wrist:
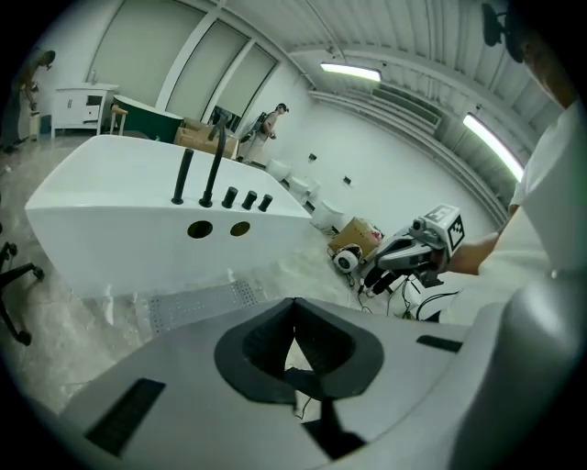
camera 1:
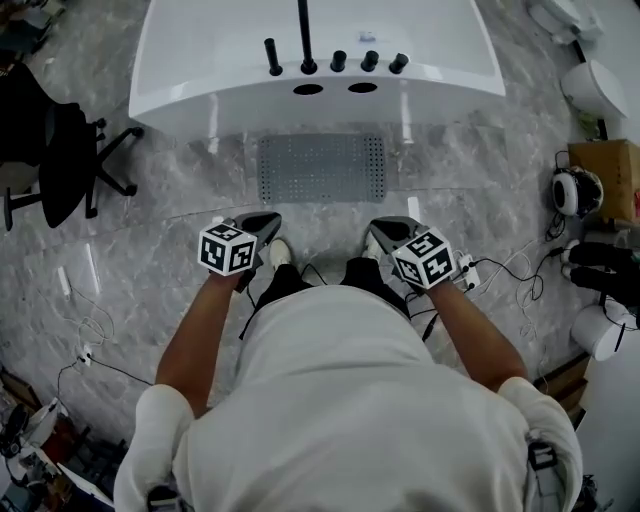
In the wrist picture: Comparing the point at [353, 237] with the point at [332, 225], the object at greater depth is the point at [332, 225].
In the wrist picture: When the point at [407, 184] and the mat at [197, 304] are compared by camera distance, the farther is the point at [407, 184].
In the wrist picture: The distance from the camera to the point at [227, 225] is 0.6 meters.
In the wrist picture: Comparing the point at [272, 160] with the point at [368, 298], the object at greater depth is the point at [272, 160].
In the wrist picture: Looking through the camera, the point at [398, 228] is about 2.3 meters away.
